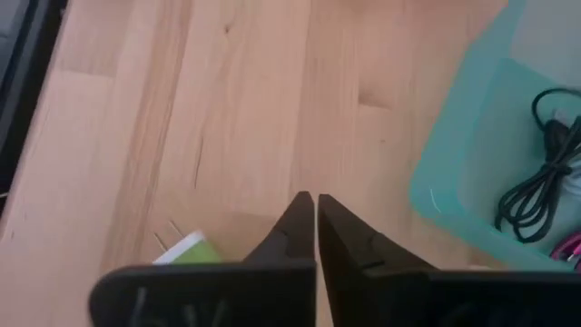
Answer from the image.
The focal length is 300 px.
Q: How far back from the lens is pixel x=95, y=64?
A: around 21.7 cm
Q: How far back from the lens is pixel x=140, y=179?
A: around 20.5 cm
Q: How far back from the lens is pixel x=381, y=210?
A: around 22.0 cm
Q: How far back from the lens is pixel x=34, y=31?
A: around 21.3 cm
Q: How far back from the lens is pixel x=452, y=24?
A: around 26.0 cm
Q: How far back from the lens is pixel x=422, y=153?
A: around 23.2 cm
